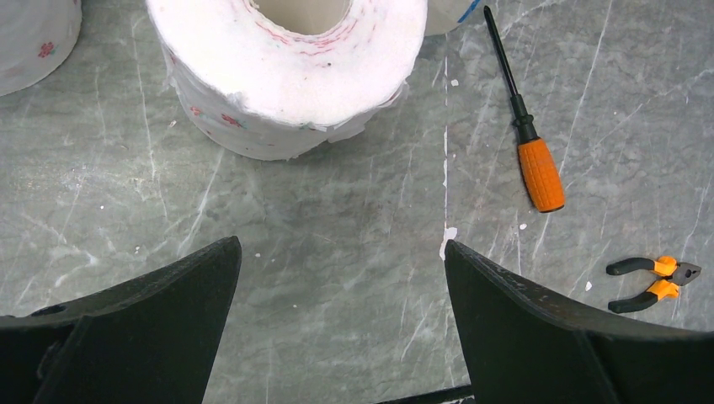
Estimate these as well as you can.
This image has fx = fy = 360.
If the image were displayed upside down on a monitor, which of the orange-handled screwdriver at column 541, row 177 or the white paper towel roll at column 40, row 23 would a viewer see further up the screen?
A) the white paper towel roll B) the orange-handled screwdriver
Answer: B
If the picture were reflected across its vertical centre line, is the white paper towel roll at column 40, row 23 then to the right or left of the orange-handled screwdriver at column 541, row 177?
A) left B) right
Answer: B
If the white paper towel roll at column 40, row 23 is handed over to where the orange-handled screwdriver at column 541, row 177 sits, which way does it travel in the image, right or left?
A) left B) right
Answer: B
